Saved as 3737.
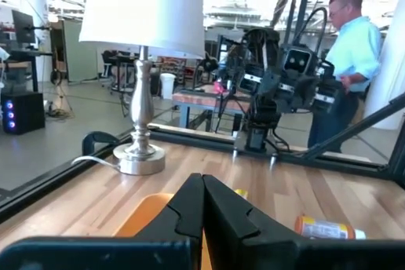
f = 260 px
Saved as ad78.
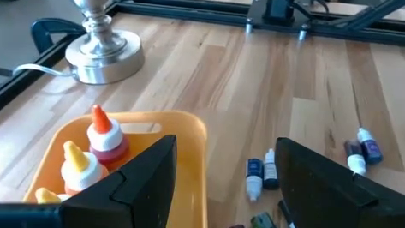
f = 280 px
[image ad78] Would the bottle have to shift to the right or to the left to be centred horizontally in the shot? Left.
